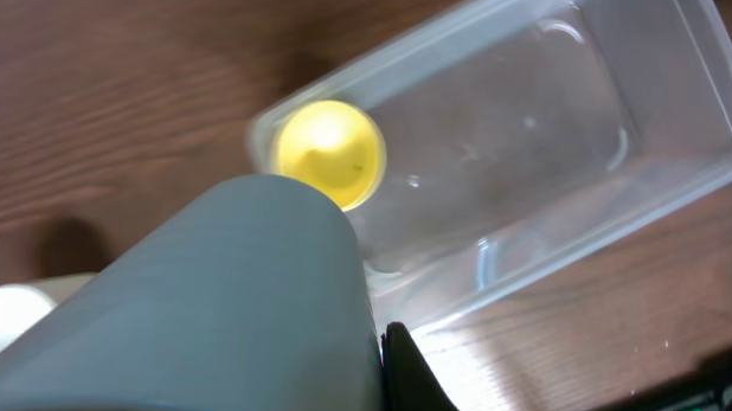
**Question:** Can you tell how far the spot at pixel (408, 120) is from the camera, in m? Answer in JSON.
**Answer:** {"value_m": 0.352}

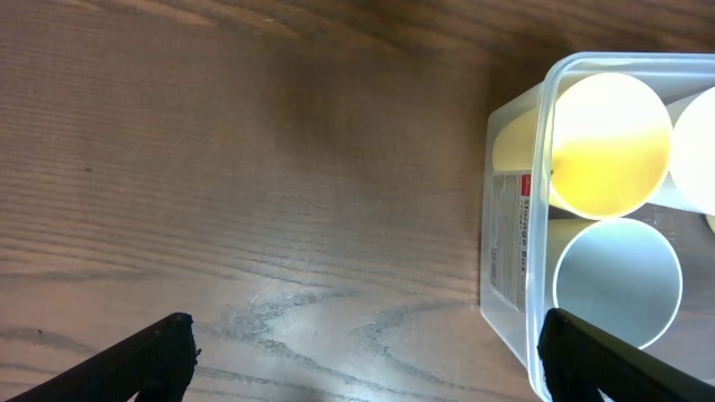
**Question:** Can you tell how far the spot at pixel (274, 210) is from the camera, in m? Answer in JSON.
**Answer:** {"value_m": 0.267}

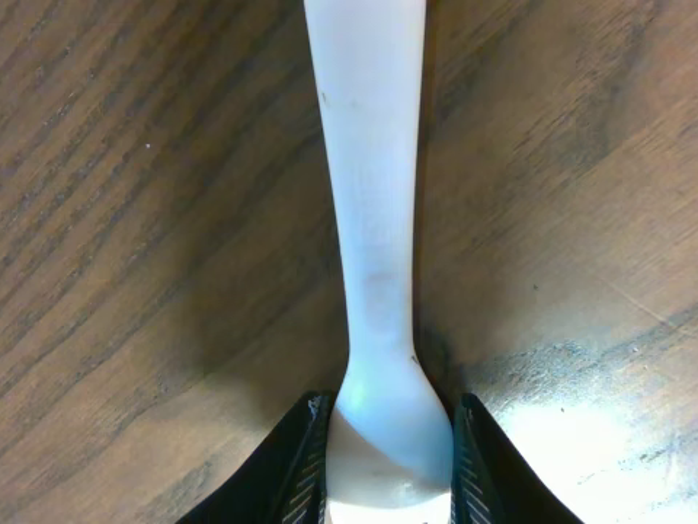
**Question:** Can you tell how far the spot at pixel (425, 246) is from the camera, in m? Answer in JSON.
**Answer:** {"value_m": 0.089}

